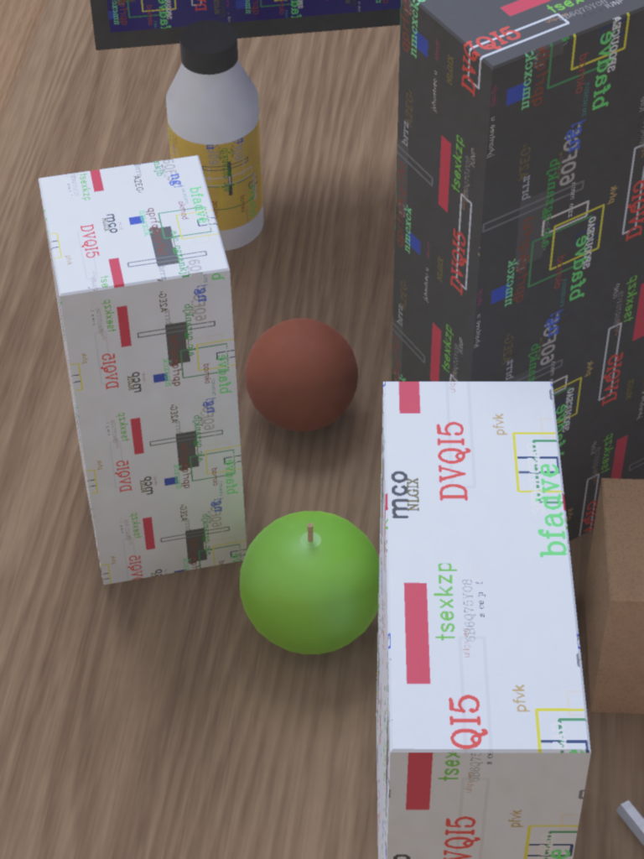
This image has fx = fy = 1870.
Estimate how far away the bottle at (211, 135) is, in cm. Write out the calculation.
True span ≈ 4.8 cm
Opposite edges: (169, 137), (259, 133)
Span in pixels = sqrt((259 - 169)^2 + (137 - 133)^2) = 90 px
Depth = focal length * true span / span in pixels = 1870 * 4.8 / 90 = 99.7 cm
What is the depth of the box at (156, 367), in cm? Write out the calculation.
True span ≈ 7.0 cm
Opposite edges: (69, 381), (234, 356)
Span in pixels = sqrt((234 - 69)^2 + (381 - 356)^2) = 167 px
Depth = focal length * true span / span in pixels = 1870 * 7.0 / 167 = 78.4 cm
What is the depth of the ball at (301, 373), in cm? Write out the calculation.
True span ≈ 5.5 cm
Opposite edges: (261, 414), (340, 335)
Span in pixels = sqrt((340 - 261)^2 + (414 - 335)^2) = 112 px
Depth = focal length * true span / span in pixels = 1870 * 5.5 / 112 = 91.8 cm
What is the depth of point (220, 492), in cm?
85.6
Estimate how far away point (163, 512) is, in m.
0.86
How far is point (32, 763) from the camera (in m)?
0.82
